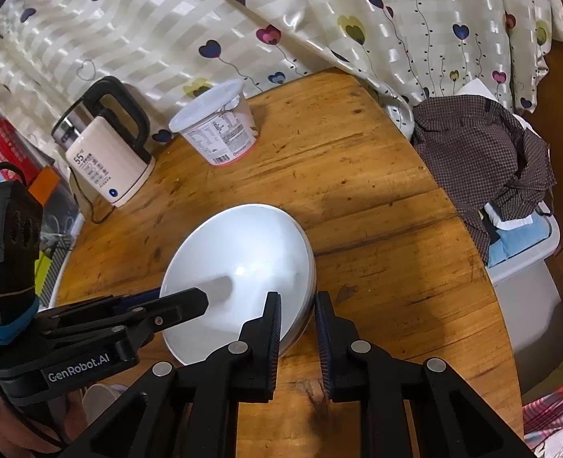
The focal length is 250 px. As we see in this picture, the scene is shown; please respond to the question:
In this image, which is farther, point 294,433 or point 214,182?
point 214,182

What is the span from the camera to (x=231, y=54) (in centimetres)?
42.5

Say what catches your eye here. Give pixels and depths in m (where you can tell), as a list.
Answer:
- cream electric kettle (105, 151): 0.375 m
- checked cloth (479, 151): 0.360 m
- white bowl (246, 252): 0.179 m
- lidded white plastic tub (216, 123): 0.282 m
- round wooden table (374, 203): 0.202 m
- heart-print curtain (254, 14)

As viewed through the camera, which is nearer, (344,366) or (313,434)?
(344,366)

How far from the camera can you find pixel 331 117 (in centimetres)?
30.8

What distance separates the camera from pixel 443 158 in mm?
436

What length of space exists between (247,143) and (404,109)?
352 millimetres

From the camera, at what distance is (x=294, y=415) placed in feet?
0.435

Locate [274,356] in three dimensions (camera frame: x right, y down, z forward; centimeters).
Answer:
(-0.3, 4.4, 7.7)

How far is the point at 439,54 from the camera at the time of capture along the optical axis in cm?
41.1

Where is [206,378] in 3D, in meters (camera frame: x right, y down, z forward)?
(-0.023, 0.045, 0.062)

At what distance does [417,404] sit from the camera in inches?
2.22

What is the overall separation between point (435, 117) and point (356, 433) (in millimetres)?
589

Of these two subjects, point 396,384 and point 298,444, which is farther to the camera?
point 298,444

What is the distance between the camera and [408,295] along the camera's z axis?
14.8 centimetres

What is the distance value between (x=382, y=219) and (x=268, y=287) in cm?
10.6

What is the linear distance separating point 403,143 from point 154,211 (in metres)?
0.365

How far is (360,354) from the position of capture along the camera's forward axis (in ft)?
0.235
